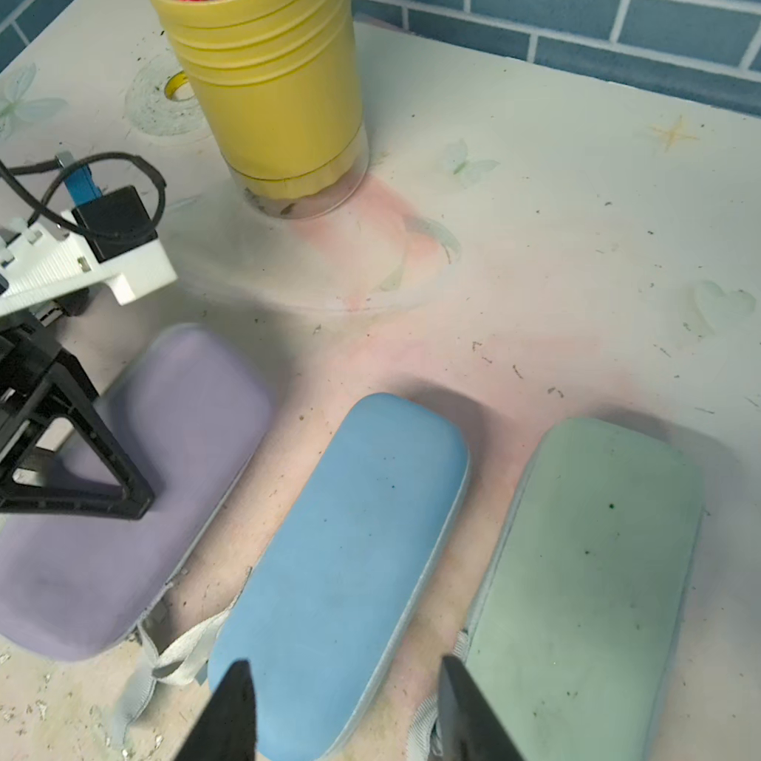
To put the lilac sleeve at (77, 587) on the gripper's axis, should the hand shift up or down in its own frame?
down
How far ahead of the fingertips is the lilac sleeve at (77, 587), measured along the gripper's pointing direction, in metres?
0.111 metres
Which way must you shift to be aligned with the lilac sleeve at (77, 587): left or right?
left
